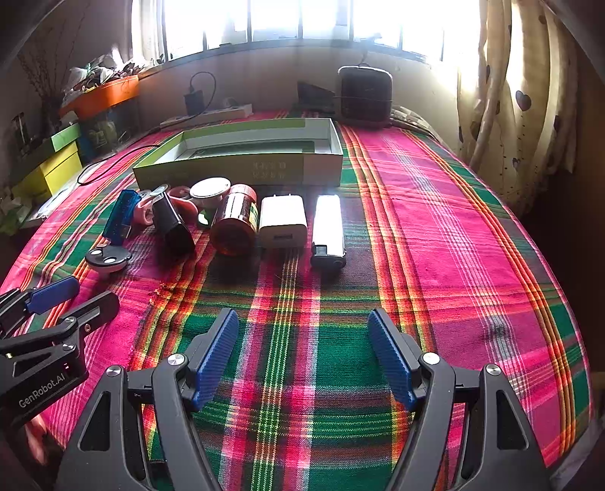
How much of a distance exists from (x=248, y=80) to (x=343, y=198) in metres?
0.556

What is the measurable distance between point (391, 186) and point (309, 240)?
0.124 meters

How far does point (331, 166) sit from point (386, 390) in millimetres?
193

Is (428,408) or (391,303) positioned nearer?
(428,408)

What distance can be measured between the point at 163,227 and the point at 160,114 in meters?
0.692

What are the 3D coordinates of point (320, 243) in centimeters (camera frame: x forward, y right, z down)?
(15.5, 1.3, -0.7)

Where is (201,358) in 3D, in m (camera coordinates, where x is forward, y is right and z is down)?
(0.072, -0.036, 0.038)

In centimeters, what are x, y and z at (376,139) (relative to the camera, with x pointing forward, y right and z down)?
(35.5, 13.0, -19.7)

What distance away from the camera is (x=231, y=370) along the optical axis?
103 mm

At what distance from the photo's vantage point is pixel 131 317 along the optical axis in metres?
0.120

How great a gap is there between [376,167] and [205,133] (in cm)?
26.8

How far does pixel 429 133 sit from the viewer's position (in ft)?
1.417

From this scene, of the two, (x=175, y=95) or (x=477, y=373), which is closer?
(x=477, y=373)

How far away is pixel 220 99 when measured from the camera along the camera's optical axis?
1.777 ft

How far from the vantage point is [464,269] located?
5.81 inches

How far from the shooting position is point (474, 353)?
0.100 metres

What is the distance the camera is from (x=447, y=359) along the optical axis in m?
0.102

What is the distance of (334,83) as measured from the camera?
50.6 cm

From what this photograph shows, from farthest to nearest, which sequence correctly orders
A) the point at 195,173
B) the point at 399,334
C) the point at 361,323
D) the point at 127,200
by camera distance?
1. the point at 195,173
2. the point at 127,200
3. the point at 361,323
4. the point at 399,334

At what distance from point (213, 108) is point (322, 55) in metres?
0.332

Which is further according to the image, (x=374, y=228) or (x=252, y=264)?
(x=374, y=228)

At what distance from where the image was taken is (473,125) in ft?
1.264

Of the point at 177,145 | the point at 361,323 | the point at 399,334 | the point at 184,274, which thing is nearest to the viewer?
the point at 399,334
